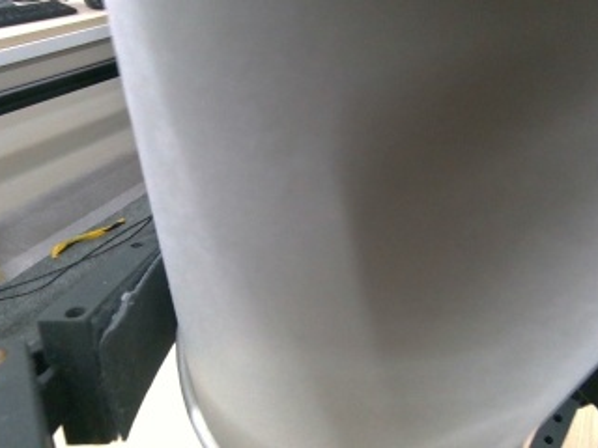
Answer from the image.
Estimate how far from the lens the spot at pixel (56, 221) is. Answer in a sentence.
It's 1.67 m away.
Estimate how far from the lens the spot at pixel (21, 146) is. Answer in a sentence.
It's 1.34 m away.
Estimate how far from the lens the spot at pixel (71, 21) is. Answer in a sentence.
It's 1.37 m away.
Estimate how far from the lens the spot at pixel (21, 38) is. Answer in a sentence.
It's 1.23 m away.
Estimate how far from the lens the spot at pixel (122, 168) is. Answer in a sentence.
It's 1.83 m away.
